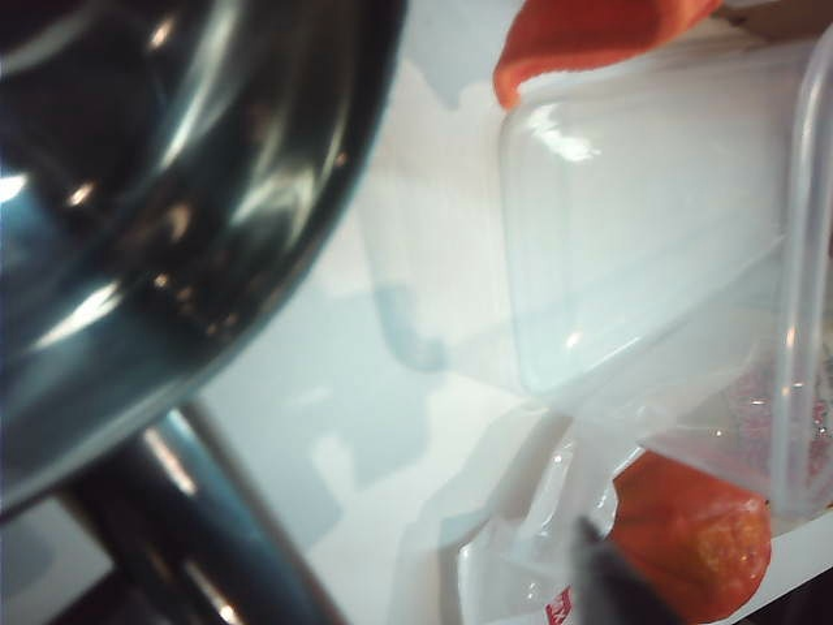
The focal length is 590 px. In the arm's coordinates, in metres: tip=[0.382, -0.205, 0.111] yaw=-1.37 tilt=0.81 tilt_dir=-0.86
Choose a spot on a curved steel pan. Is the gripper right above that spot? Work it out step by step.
Curved steel pan: pixel (158, 195)
Spot straight below the gripper: (182, 422)
Offset right in the picture ≈ -0.005 m
Offset up in the picture ≈ 0.057 m
Picture right, in the arm's axes = (cos(yaw), sin(yaw)) = (cos(-1.37), sin(-1.37)) = (0.199, -0.980)
Picture up, in the arm's axes = (-sin(yaw), cos(yaw)) = (0.980, 0.199)
Move = offset right · picture right + offset up · picture up = -0.005 · (0.199, -0.980) + 0.057 · (0.980, 0.199) = (0.055, 0.016) m
New position = tip + move = (0.382, -0.205) + (0.055, 0.016) = (0.437, -0.189) m
Distance to move = √(0.055² + 0.016²) = 0.057 m
Lined up (within 0.02 m)? 0.057 ≥ 0.02, so no
